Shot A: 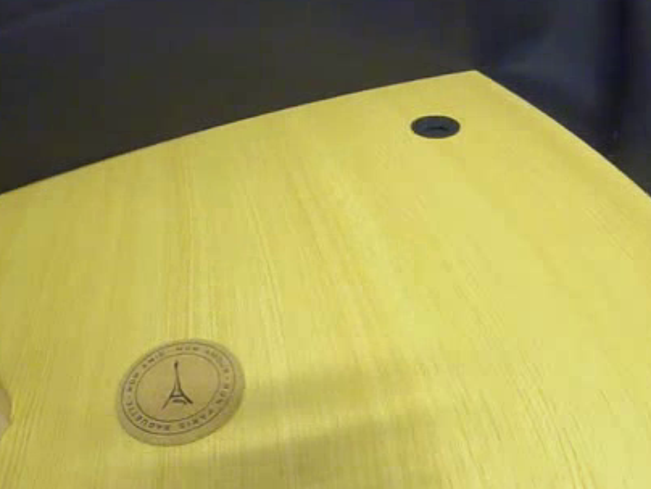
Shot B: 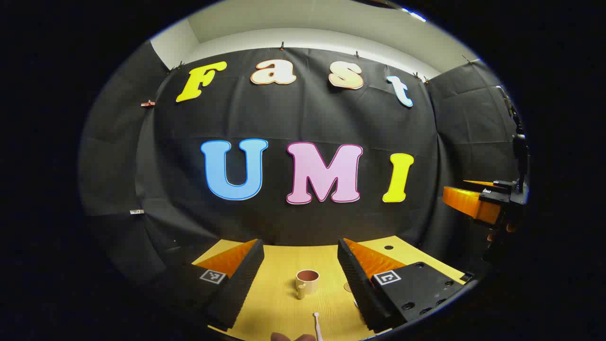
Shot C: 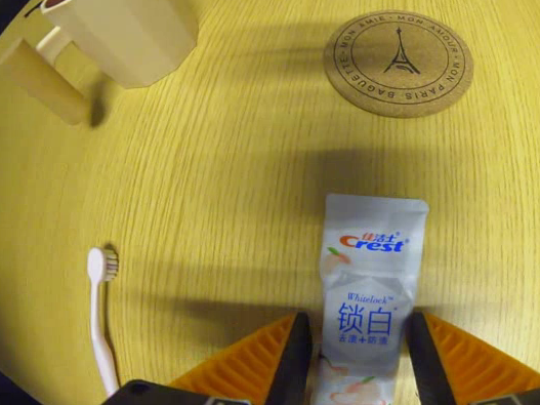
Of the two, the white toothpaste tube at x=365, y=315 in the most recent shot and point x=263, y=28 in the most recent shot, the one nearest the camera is the white toothpaste tube at x=365, y=315 in the most recent shot.
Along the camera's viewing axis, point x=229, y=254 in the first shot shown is 440 mm out.
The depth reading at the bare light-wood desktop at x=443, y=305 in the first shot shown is 361 mm.
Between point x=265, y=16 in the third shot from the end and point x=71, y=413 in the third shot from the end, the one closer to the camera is point x=71, y=413 in the third shot from the end.
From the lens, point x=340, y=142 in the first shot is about 563 mm away.
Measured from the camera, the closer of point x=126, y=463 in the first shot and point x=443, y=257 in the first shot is point x=126, y=463 in the first shot.
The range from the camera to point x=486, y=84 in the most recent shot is 162 mm.
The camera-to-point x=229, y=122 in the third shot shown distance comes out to 204 mm.
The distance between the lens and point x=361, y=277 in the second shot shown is 72 mm.
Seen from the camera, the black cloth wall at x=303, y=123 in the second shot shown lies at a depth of 636 mm.
